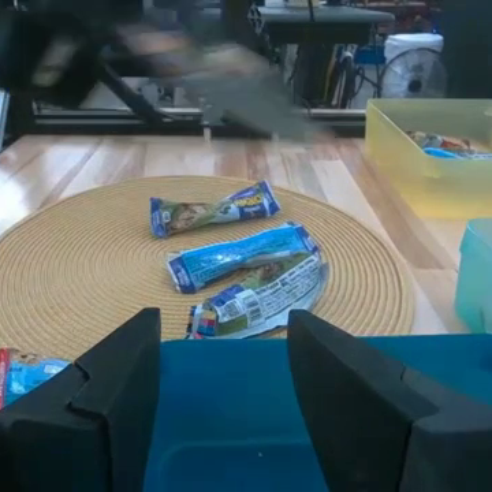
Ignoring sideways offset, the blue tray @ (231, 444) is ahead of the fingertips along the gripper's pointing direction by 9 centimetres.
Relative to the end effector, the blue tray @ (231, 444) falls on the right.
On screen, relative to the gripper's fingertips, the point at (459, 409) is lower.
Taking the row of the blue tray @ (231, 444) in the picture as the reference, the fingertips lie above it.
